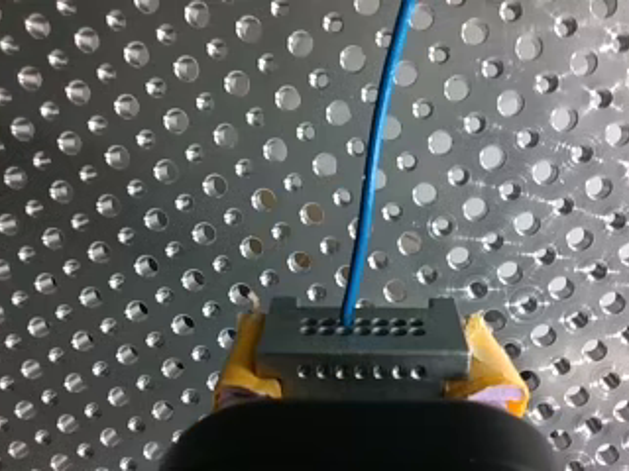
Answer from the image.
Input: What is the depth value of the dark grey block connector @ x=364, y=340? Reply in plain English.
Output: From the viewpoint of this photo, the dark grey block connector @ x=364, y=340 is 0.113 meters away.
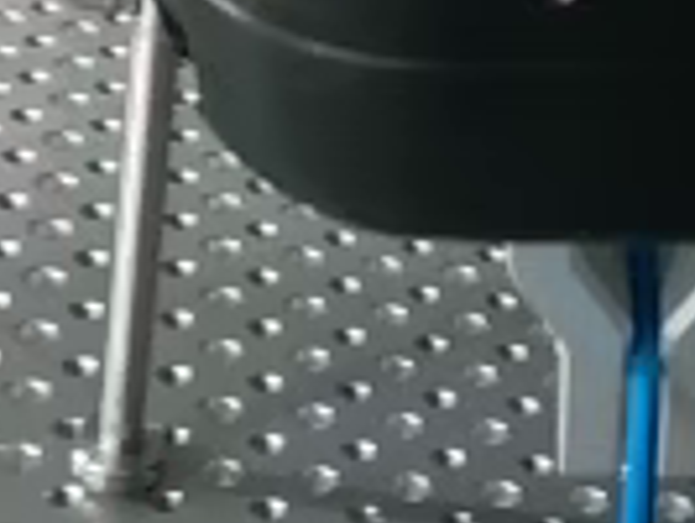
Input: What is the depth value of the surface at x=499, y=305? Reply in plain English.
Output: From the viewpoint of this photo, the surface at x=499, y=305 is 0.401 meters away.
